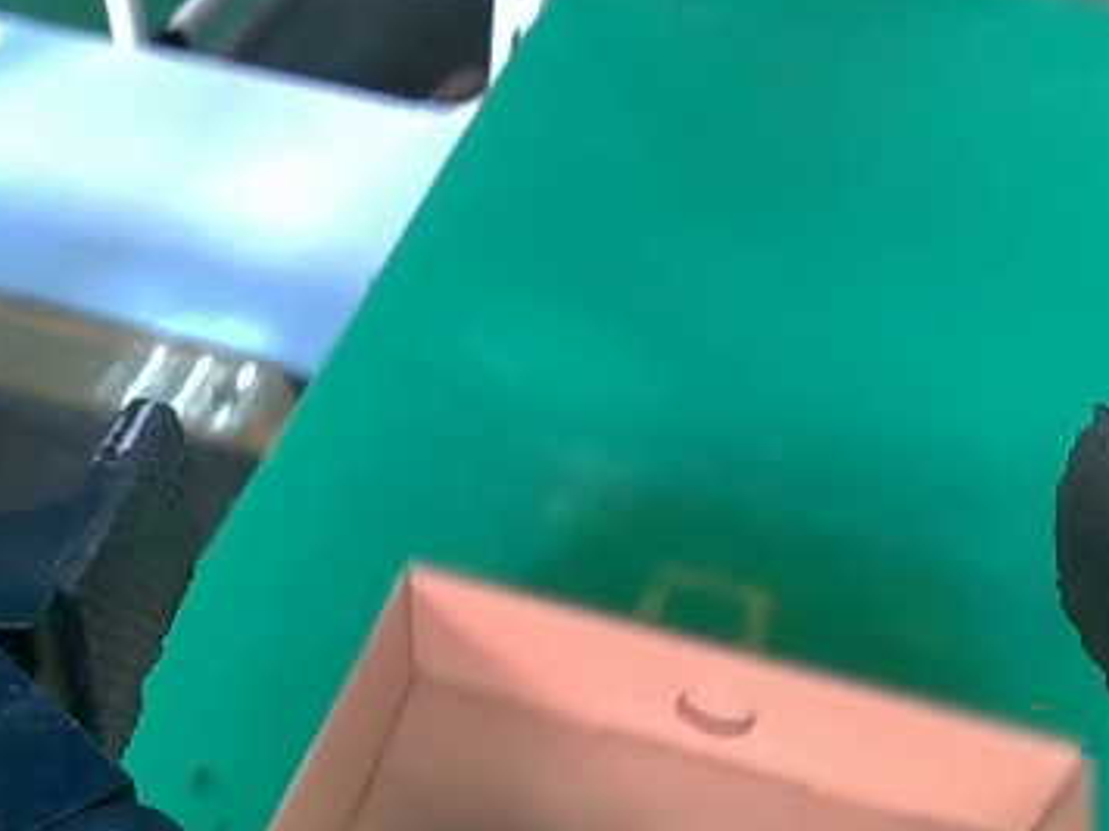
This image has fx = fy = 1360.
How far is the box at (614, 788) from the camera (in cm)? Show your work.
Physical span ≈ 20.1 cm
Opposite edges: (292, 786), (1092, 793)
Apparent span = √((1092 - 292)² + (793 - 786)²) = 800 px
Depth = focal length · physical span / apparent span = 1360 · 20.1 / 800 = 34.2 cm
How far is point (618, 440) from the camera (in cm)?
46.4
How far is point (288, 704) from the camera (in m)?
0.391
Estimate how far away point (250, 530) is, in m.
0.434
